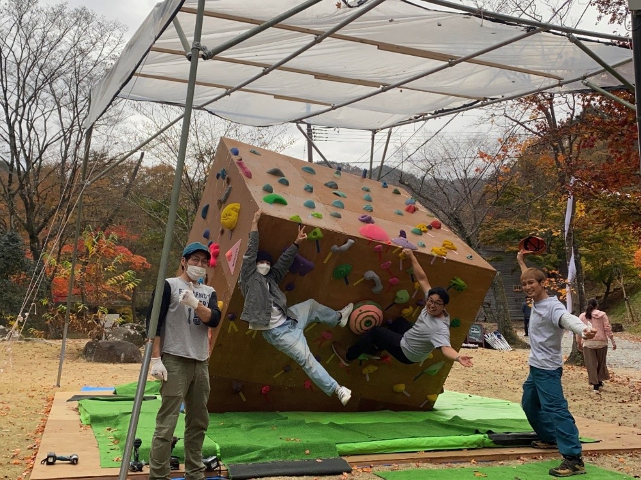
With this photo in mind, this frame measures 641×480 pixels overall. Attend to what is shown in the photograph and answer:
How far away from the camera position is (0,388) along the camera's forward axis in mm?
9596

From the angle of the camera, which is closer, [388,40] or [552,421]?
[552,421]

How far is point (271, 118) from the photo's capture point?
9.41m

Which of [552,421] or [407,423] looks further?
[407,423]

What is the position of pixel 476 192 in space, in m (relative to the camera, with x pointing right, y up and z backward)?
(5.46, 1.66, -22.15)

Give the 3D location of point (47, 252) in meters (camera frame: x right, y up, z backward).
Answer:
(-9.21, -0.43, -21.38)

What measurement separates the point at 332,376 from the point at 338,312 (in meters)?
0.80

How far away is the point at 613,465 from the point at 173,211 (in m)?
4.21

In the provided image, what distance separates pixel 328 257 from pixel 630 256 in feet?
79.2

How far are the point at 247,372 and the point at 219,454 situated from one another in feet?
4.80

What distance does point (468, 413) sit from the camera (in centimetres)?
740

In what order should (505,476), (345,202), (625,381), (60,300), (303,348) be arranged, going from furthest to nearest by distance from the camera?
(60,300) → (625,381) → (345,202) → (303,348) → (505,476)

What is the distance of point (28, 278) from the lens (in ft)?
63.5

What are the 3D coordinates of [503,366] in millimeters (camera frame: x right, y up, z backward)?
(3971, -2759, -13748)

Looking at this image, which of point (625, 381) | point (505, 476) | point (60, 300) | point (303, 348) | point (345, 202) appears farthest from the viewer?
point (60, 300)

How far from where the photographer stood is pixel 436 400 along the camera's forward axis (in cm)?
781

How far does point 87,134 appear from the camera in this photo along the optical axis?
7.56 meters

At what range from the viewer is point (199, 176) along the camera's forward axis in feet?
64.5

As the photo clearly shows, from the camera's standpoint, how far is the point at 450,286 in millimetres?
6652

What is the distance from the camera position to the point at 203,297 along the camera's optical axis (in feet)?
14.5

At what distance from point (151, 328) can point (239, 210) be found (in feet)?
7.61

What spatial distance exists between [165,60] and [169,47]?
47cm

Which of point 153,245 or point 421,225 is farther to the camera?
point 153,245
